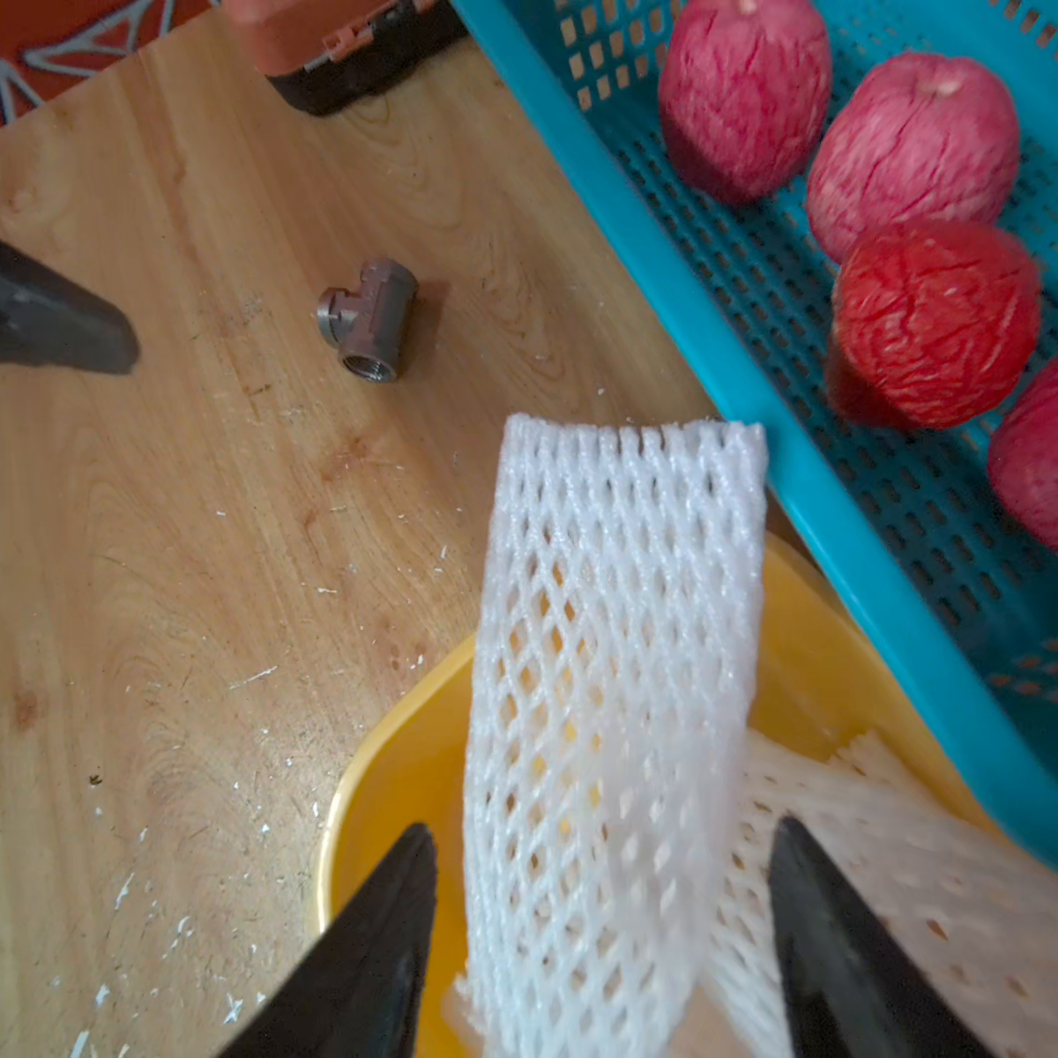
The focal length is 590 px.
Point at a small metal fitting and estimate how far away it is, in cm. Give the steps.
Pixel: (361, 321)
Opposite edges: (317, 306), (404, 325)
Size in pixels = √((404 − 317)² + (325 − 306)²) = 89 px
True size ≈ 3.9 cm
Distance = focal length × true size ÷ size in pixels = 590 × 3.9 ÷ 89 = 25.9 cm
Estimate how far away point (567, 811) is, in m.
0.130
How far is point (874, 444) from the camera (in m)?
0.238
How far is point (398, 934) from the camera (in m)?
0.076
